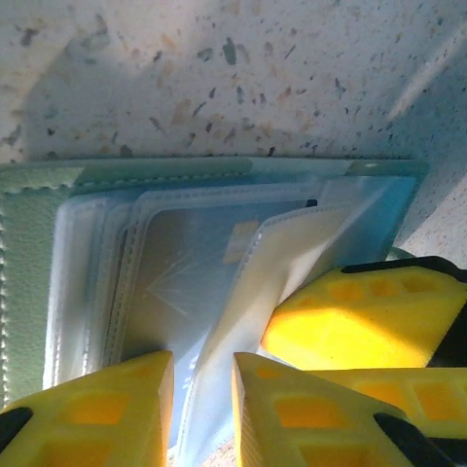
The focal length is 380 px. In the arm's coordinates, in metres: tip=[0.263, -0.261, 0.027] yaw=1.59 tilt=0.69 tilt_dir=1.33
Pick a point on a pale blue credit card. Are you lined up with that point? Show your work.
Pale blue credit card: pixel (197, 264)
Going straight down, the gripper lands at: (179, 346)
Offset right in the image ≈ 0.007 m
Offset up in the image ≈ 0.024 m
Image right, in the arm's axes = (cos(yaw), sin(yaw)) = (cos(1.59), sin(1.59)) = (-0.019, 1.000)
Image up, in the arm's axes = (-sin(yaw), cos(yaw)) = (-1.000, -0.019)
Move = offset right * image right + offset up * image up = 0.007 * (-0.019, 1.000) + 0.024 * (-1.000, -0.019) = (-0.024, 0.007) m
Goal = tip + move = (0.263, -0.261) + (-0.024, 0.007) = (0.239, -0.254) m
Distance to move = sqrt((-0.024)^2 + 0.007^2) = 0.025 m
Lined up (within 0.02 m)? 0.025 >= 0.02, so no
